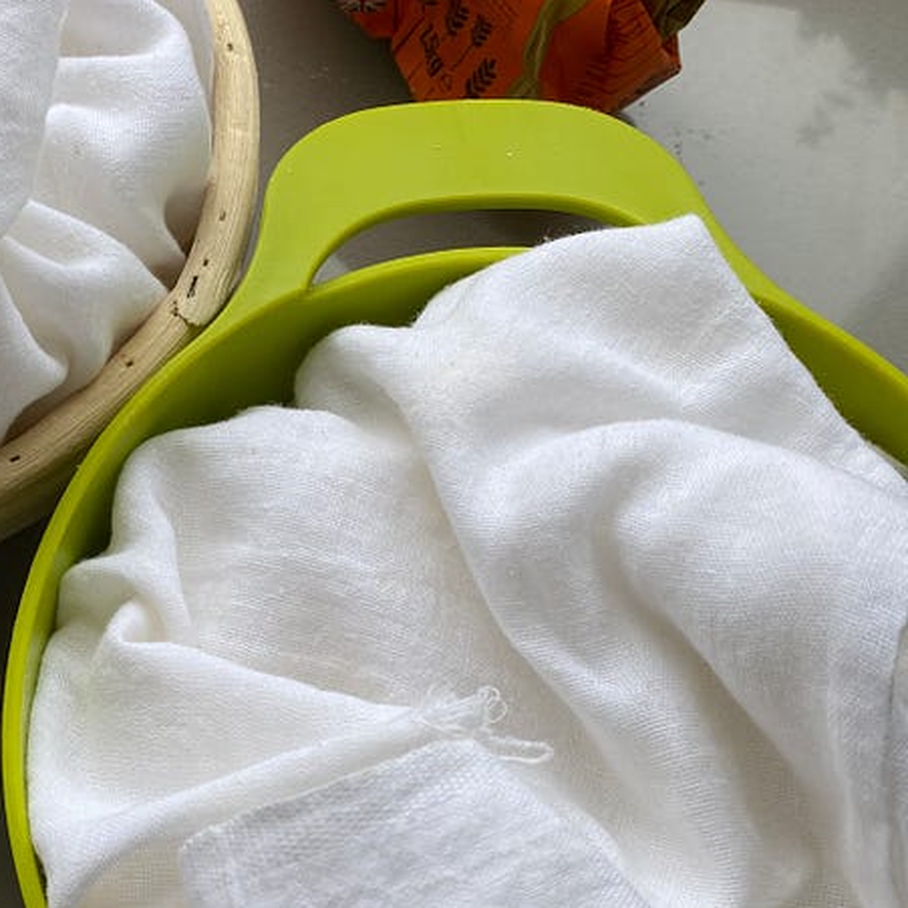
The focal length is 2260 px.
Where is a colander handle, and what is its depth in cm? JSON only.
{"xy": [464, 180], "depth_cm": 55.3}
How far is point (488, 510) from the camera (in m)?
0.504
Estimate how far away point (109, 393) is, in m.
0.532
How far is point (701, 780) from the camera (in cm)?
48.4
